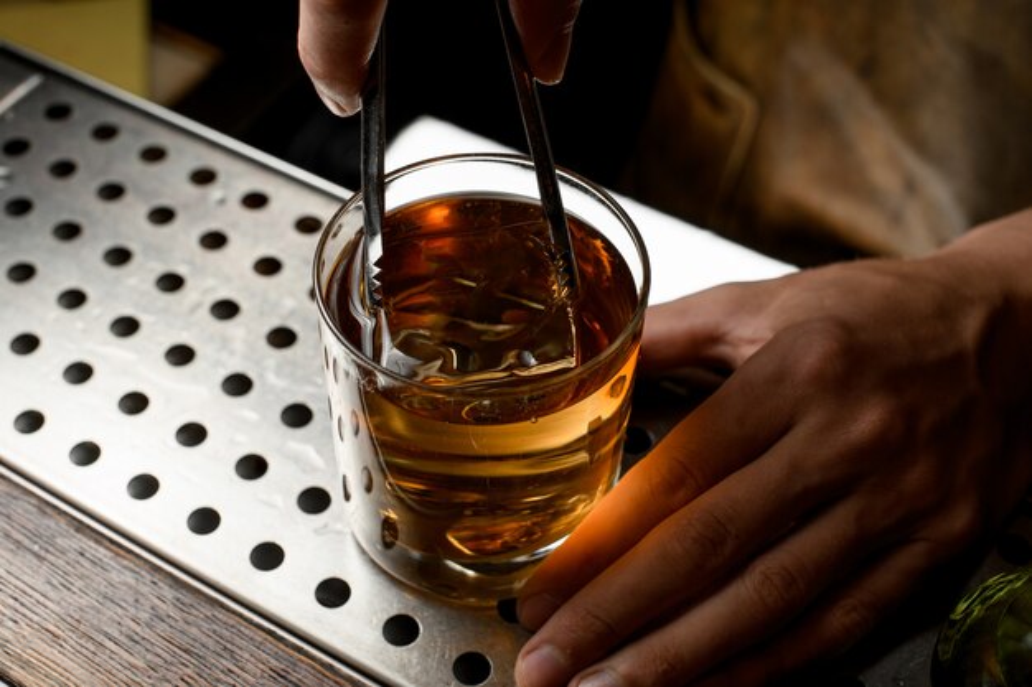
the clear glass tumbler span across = 3.1 inches
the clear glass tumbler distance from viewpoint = 19.5 inches
